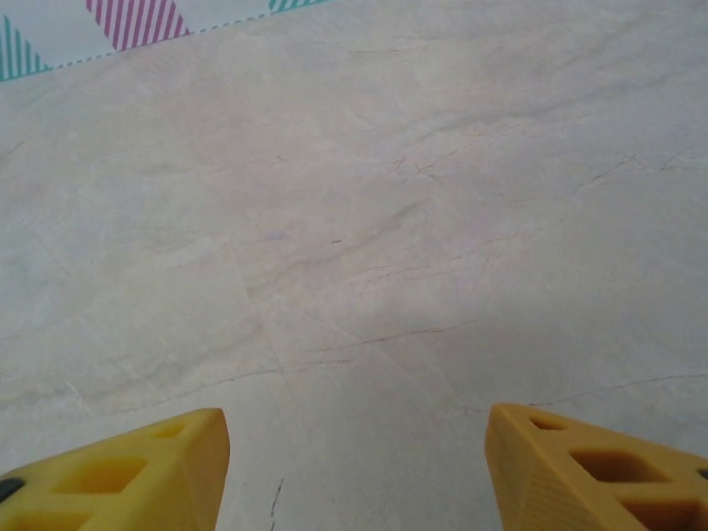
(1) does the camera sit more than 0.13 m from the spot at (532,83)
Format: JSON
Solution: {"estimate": true}
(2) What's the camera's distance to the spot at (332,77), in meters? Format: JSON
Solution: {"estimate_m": 0.300}
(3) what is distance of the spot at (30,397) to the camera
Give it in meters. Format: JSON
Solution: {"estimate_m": 0.211}
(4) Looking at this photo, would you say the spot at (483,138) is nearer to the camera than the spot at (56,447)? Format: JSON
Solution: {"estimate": false}
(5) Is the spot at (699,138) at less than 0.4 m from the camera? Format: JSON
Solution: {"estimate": true}
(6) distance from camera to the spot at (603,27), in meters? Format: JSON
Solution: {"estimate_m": 0.259}
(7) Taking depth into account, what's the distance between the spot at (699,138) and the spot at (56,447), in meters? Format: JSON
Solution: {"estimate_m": 0.323}
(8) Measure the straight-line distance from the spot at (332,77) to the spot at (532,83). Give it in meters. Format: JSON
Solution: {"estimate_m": 0.131}
